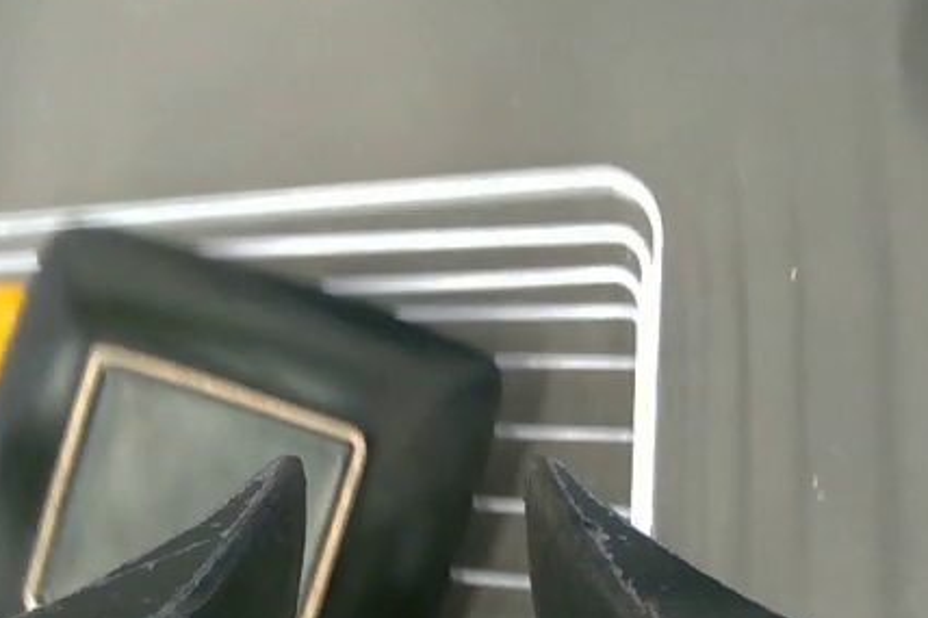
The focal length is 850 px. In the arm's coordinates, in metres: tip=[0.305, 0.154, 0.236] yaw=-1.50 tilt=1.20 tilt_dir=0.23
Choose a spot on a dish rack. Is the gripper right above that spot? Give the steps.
Dish rack: pixel (534, 265)
Spot straight below the gripper: (624, 554)
Error right in the image ≈ -0.031 m
Error up in the image ≈ 0.128 m
Image right, in the arm's axes = (cos(yaw), sin(yaw)) = (cos(-1.50), sin(-1.50)) = (0.071, -0.997)
Image up, in the arm's axes = (-sin(yaw), cos(yaw)) = (0.997, 0.071)
Move = error right × image right + error up × image up = -0.031 × (0.071, -0.997) + 0.128 × (0.997, 0.071) = (0.125, 0.040) m
Target = tip + move = (0.305, 0.154) + (0.125, 0.040) = (0.430, 0.194) m
Distance to move = √(0.125² + 0.040²) = 0.131 m
Lined up (within 0.02 m)? 0.131 ≥ 0.02, so no
